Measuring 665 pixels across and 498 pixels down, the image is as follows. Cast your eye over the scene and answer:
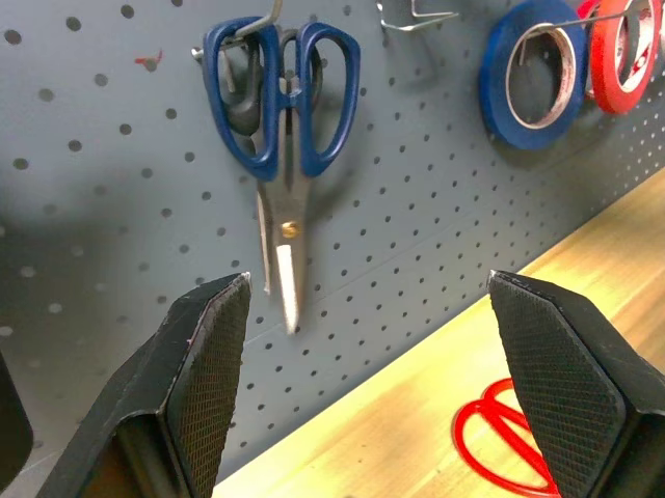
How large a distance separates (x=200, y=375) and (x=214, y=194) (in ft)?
0.628

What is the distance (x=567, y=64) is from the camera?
0.343 meters

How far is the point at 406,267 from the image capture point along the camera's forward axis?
1.177 ft

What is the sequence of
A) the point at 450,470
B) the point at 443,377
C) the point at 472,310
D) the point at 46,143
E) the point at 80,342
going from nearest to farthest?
the point at 46,143
the point at 80,342
the point at 450,470
the point at 443,377
the point at 472,310

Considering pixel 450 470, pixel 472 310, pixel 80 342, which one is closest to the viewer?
pixel 80 342

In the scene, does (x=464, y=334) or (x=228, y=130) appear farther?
(x=464, y=334)

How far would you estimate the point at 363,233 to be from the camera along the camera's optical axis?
1.052 feet

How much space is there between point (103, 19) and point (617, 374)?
0.793ft

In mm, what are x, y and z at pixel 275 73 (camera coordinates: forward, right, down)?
(203, -27, -90)

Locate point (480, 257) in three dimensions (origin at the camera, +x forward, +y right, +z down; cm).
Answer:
(40.6, 15.0, 0.4)

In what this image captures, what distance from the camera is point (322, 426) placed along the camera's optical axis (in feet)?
1.089

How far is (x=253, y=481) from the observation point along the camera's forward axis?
0.305 meters

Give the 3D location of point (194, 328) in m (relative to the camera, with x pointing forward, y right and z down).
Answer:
(0.074, -0.024, 0.014)

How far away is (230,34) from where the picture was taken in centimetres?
19.2

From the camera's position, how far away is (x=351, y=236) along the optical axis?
31.5 cm

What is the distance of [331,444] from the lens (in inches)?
12.46

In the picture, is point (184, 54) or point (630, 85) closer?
point (184, 54)

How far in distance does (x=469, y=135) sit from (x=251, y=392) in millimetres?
274

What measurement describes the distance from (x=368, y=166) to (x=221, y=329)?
0.771 ft

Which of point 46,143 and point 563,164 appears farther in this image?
point 563,164

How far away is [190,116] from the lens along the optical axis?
0.744 feet

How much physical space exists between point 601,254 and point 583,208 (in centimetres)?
7.9

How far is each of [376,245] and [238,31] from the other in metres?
0.190
